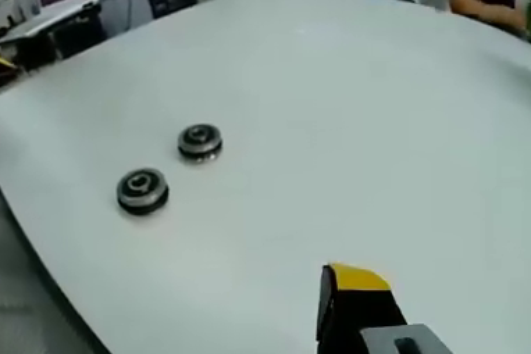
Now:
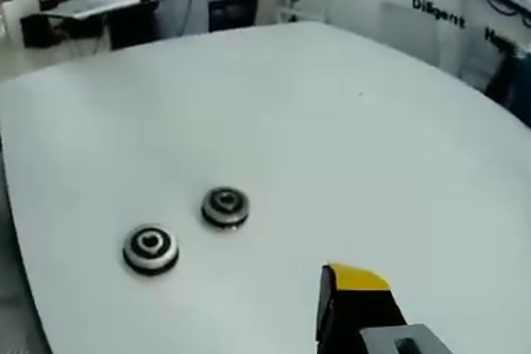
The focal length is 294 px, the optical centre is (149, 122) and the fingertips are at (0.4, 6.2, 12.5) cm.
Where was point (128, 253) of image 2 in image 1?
[121, 197]
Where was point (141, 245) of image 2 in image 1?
[131, 186]
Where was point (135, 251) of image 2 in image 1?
[127, 194]
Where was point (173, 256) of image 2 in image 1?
[162, 191]
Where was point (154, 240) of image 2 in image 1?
[143, 180]
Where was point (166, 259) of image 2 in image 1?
[157, 195]
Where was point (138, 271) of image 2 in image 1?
[132, 211]
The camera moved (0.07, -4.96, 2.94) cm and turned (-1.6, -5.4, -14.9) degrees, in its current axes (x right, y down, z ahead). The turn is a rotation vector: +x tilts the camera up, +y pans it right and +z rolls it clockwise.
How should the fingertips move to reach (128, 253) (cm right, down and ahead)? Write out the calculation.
Match in image 1: (121, 197)
Lens distortion: too large to triangulate
Estimated depth ≈ 20.7 cm
Right of the camera ≈ -1.6 cm
Down from the camera ≈ 9.9 cm
From the fingertips = (right, down, depth) - fingertips = (-1.6, 9.9, 20.7) - (0.4, 6.2, 12.5) = (-2.0, 3.7, 8.2) cm
Would closing now pinch that exact spot? no
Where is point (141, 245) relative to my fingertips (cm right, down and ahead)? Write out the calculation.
Match in image 1: (131, 186)
Lens distortion: too large to triangulate
Estimated depth ≈ 21.0 cm
Right of the camera ≈ -0.7 cm
Down from the camera ≈ 9.3 cm
From the fingertips = (right, down, depth) - fingertips = (-0.7, 9.3, 21.0) - (0.4, 6.2, 12.5) = (-1.1, 3.1, 8.5) cm
Would closing now pinch that exact spot? no
